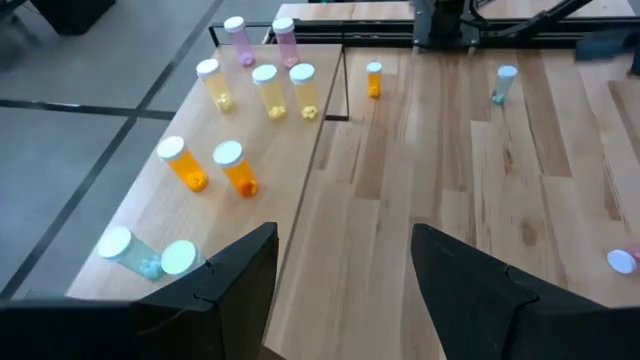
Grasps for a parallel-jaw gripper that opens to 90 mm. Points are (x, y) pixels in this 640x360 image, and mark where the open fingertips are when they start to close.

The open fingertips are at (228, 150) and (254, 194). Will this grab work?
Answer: Yes

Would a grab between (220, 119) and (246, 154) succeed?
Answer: No

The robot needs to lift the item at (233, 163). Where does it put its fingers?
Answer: [[217, 184], [261, 159]]

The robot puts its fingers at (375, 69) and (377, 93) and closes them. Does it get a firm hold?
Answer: Yes

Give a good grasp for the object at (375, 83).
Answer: [[362, 82], [387, 80]]

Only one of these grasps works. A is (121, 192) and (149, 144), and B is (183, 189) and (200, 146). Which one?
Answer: B

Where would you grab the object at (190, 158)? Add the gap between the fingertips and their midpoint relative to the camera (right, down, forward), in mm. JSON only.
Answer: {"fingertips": [[165, 181], [206, 153]], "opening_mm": 48, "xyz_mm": [-136, -16, 324]}

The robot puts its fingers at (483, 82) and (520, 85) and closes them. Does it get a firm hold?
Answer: Yes

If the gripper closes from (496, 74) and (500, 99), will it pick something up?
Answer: Yes

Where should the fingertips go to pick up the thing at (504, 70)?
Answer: [[489, 91], [515, 86]]

